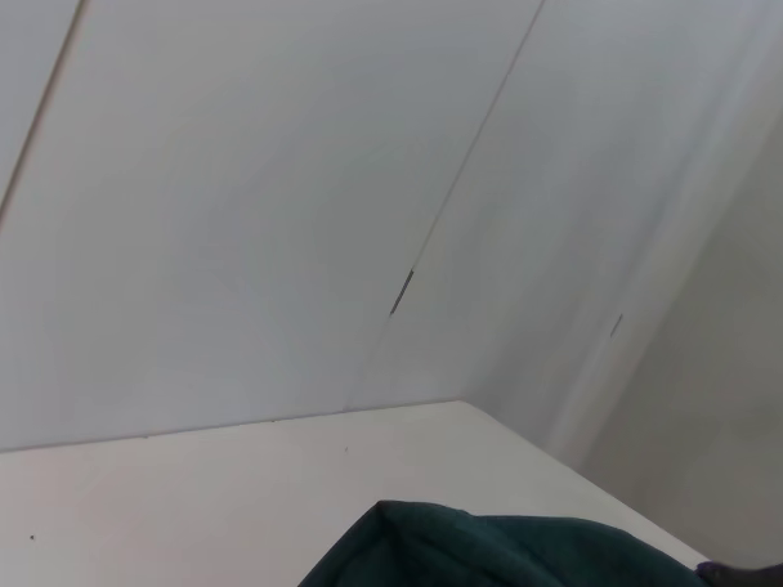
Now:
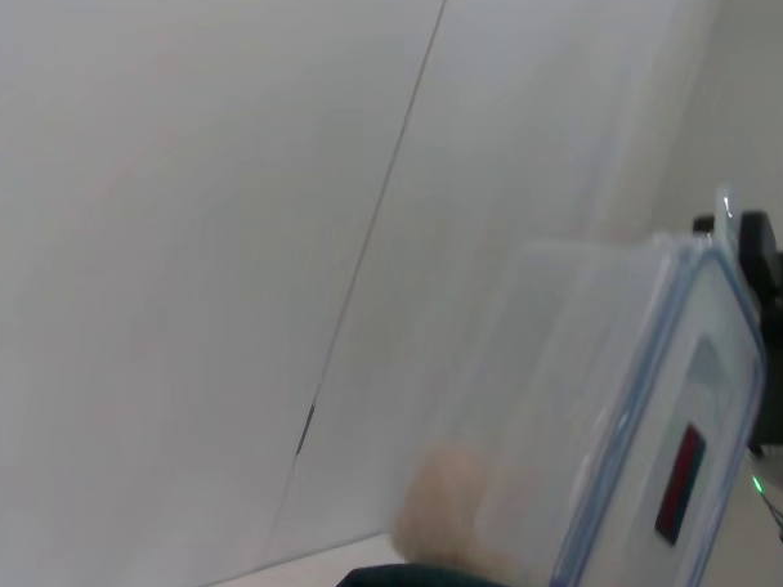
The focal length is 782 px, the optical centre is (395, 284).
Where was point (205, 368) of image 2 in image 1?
[323, 219]
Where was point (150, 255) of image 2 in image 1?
[288, 101]
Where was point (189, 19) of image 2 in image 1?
out of view
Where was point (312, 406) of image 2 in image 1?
[411, 271]
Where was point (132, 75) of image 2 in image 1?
out of view
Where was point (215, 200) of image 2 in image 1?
[354, 54]
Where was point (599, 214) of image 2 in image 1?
[722, 118]
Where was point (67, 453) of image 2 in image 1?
[198, 277]
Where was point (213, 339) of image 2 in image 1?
[333, 192]
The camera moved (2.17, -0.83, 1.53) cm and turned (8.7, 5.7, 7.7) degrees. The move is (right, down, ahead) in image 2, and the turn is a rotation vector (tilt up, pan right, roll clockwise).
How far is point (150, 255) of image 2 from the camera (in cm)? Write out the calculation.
Match in image 1: (288, 101)
Lens distortion: small
Corrected for the turn = (288, 101) rotated by (-8.7, -5.7, -7.7) degrees = (195, 241)
Parallax in x = 195 - 150 = 45 px
Pixels from centre = 195 - 395 = -200 px
Depth = (focal length * move right - pixels from centre * move ahead) / parallax = (782 * 2.17 - (-200) * 1.53) / 45 = (1696.94 - (-306)) / 45 = 2002.94 / 45 = 44.5 cm
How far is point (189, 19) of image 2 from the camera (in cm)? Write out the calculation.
Match in image 1: out of view, so can't triangulate
Depth by eye ~ 43.3 cm
